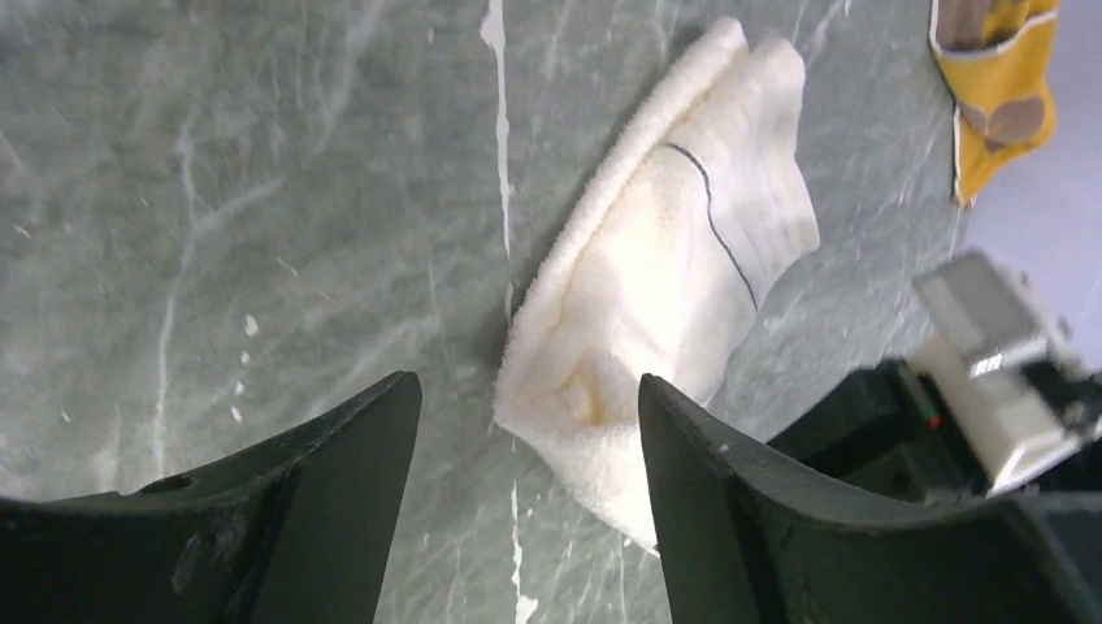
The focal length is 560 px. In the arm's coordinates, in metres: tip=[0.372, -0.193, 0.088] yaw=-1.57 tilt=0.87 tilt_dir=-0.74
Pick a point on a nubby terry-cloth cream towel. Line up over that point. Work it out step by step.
Nubby terry-cloth cream towel: pixel (690, 226)
Spot straight below the gripper: (397, 311)
Offset right in the picture: about 0.142 m
Offset up in the picture: about 0.024 m
Picture right, in the arm's axes = (cos(yaw), sin(yaw)) = (cos(-1.57), sin(-1.57)) = (0.001, -1.000)
Picture up, in the arm's axes = (-sin(yaw), cos(yaw)) = (1.000, 0.001)
Move = offset right * picture right + offset up * picture up = 0.142 * (0.001, -1.000) + 0.024 * (1.000, 0.001) = (0.024, -0.142) m
Goal = tip + move = (0.372, -0.193) + (0.024, -0.142) = (0.396, -0.335) m
Length of the move = sqrt(0.024^2 + (-0.142)^2) = 0.144 m
Already lined up (within 0.02 m)? 0.144 >= 0.02, so no
